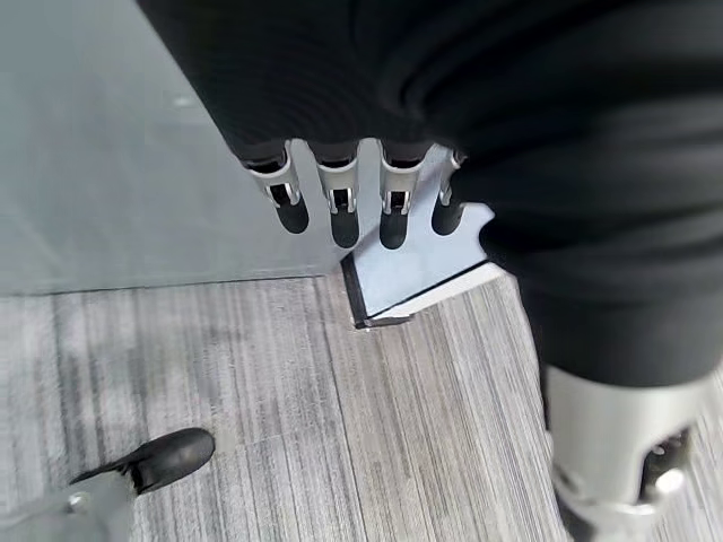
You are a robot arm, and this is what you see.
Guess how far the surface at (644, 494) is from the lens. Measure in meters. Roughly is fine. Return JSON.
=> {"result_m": 0.06}
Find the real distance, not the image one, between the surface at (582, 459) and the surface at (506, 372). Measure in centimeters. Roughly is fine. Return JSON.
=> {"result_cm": 84}
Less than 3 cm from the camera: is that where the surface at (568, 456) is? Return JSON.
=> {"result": false}
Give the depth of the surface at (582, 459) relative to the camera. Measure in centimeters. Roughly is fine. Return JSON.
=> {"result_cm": 7}
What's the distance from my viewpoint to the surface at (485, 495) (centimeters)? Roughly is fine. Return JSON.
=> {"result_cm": 74}
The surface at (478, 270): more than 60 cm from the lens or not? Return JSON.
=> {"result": false}
